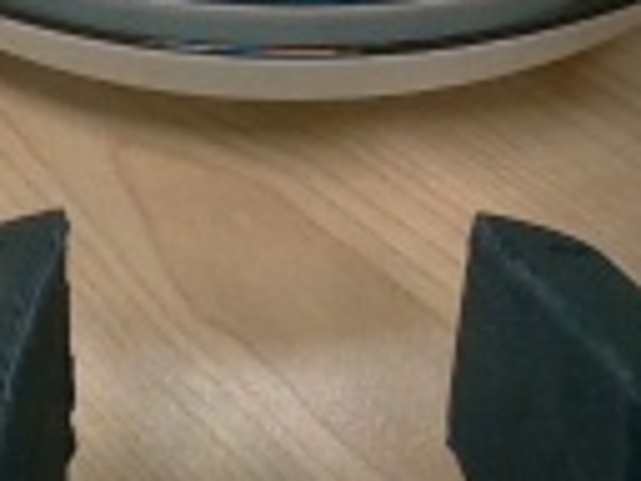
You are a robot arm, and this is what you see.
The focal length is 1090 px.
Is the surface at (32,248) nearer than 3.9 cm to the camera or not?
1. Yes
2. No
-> 2. No
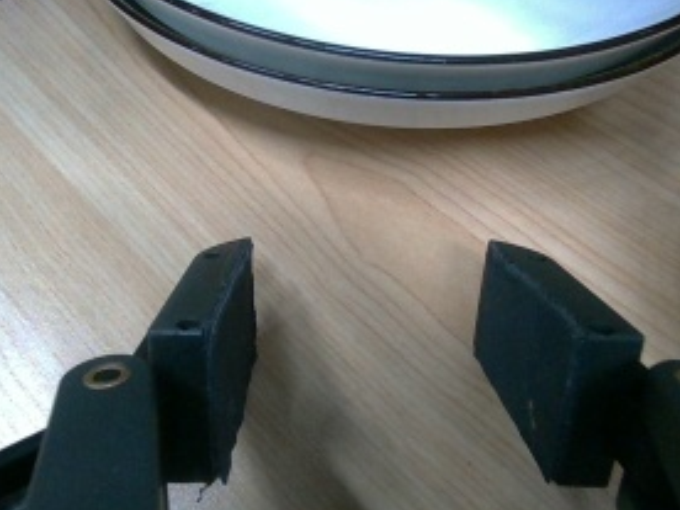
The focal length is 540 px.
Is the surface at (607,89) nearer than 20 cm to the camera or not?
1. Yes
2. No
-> 1. Yes
